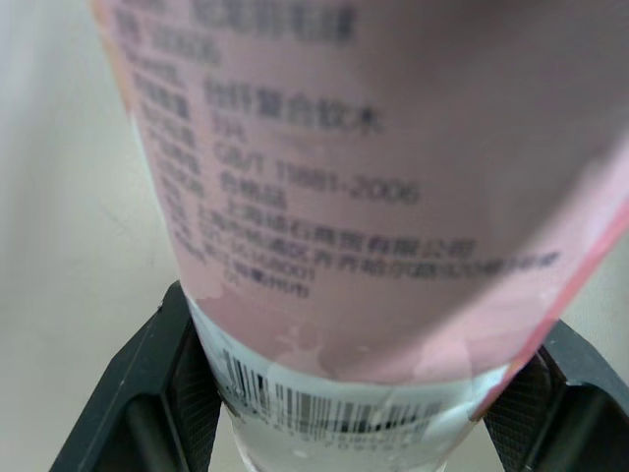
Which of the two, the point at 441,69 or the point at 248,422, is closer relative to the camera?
the point at 441,69

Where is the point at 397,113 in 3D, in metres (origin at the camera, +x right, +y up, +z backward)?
(0.008, 0.011, -0.036)

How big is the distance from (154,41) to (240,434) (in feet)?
0.23

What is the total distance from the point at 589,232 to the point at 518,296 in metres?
0.01

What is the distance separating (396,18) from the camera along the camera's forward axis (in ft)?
0.11

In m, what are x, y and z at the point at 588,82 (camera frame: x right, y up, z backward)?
(0.026, 0.014, -0.036)

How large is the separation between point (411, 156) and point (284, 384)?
3.7cm

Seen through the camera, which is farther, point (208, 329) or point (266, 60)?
point (208, 329)

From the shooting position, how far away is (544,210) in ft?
0.14

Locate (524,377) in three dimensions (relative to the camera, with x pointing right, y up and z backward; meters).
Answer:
(0.035, -0.024, -0.065)

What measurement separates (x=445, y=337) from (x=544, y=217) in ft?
0.07

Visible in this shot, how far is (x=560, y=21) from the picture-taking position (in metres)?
0.03

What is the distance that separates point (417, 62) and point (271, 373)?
0.04 m

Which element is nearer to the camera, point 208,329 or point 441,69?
point 441,69

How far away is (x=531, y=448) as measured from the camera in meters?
0.06

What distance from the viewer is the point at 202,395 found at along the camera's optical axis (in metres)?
0.07

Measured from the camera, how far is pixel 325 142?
38 millimetres

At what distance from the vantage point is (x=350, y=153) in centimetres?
3.8

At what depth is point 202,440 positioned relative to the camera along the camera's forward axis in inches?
2.78

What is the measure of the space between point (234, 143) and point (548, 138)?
32 millimetres

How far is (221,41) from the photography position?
0.04 m
